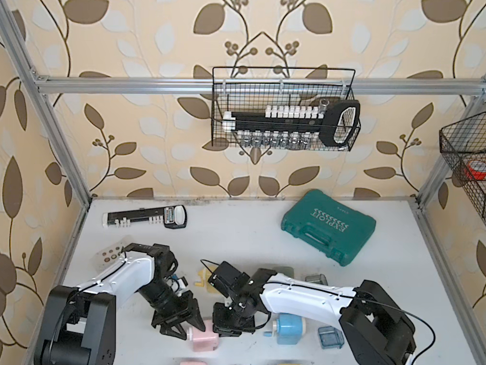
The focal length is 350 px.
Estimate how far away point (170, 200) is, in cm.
124.2
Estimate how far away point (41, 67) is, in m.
0.92
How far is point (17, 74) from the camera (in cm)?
89.4
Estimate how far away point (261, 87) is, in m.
0.92
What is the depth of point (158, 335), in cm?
80.8
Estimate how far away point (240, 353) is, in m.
0.90
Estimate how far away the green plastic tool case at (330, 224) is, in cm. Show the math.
Physical span ≈ 25.0 cm
Edge pixels: (296, 203), (364, 245)
Apparent span = sqrt((364 - 296)^2 + (245 - 203)^2) = 80 px
Depth = focal length * physical span / apparent span = 350 * 25.0 / 80 = 109.4 cm
